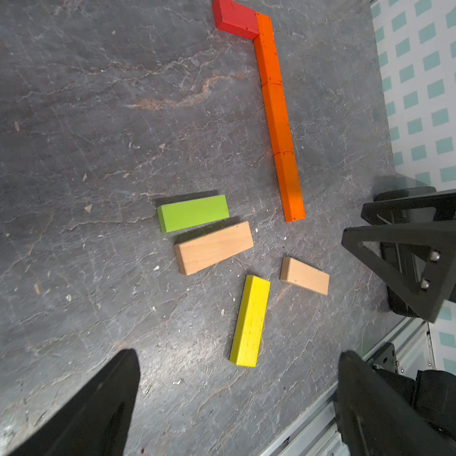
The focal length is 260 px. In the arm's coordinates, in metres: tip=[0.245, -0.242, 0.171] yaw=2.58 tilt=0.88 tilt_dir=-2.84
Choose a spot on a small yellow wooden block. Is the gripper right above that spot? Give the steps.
Small yellow wooden block: at (249, 330)
Spot straight below the gripper: (122, 309)
Error right in the picture ≈ 0.132 m
Error up in the picture ≈ -0.031 m
Picture right, in the arm's axes = (cos(yaw), sin(yaw)) = (cos(2.58), sin(2.58)) = (-0.846, 0.533)
Picture up, in the arm's axes = (-sin(yaw), cos(yaw)) = (-0.533, -0.846)
Move = error right × picture right + error up × picture up = 0.132 × (-0.846, 0.533) + (-0.031) × (-0.533, -0.846) = (-0.095, 0.097) m
Goal = tip + move = (0.245, -0.242) + (-0.095, 0.097) = (0.150, -0.145) m
Length of the move = √((-0.095)² + 0.097²) = 0.136 m
Lined up (within 0.02 m)? 0.136 ≥ 0.02, so no
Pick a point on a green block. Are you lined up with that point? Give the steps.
Green block: at (185, 214)
Spot straight below the gripper: (122, 309)
Error right in the picture ≈ 0.051 m
Error up in the picture ≈ 0.081 m
Picture right, in the arm's axes = (cos(yaw), sin(yaw)) = (cos(2.58), sin(2.58)) = (-0.846, 0.533)
Picture up, in the arm's axes = (-sin(yaw), cos(yaw)) = (-0.533, -0.846)
Move = error right × picture right + error up × picture up = 0.051 × (-0.846, 0.533) + 0.081 × (-0.533, -0.846) = (-0.086, -0.041) m
Goal = tip + move = (0.245, -0.242) + (-0.086, -0.041) = (0.159, -0.283) m
Length of the move = √((-0.086)² + (-0.041)²) = 0.095 m
Lined up (within 0.02 m)? 0.095 ≥ 0.02, so no
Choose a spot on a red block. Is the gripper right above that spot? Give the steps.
Red block: at (236, 19)
Spot straight below the gripper: (122, 309)
Error right in the picture ≈ 0.109 m
Error up in the picture ≈ 0.317 m
Picture right, in the arm's axes = (cos(yaw), sin(yaw)) = (cos(2.58), sin(2.58)) = (-0.846, 0.533)
Picture up, in the arm's axes = (-sin(yaw), cos(yaw)) = (-0.533, -0.846)
Move = error right × picture right + error up × picture up = 0.109 × (-0.846, 0.533) + 0.317 × (-0.533, -0.846) = (-0.261, -0.210) m
Goal = tip + move = (0.245, -0.242) + (-0.261, -0.210) = (-0.016, -0.452) m
Length of the move = √((-0.261)² + (-0.210)²) = 0.335 m
Lined up (within 0.02 m)? 0.335 ≥ 0.02, so no
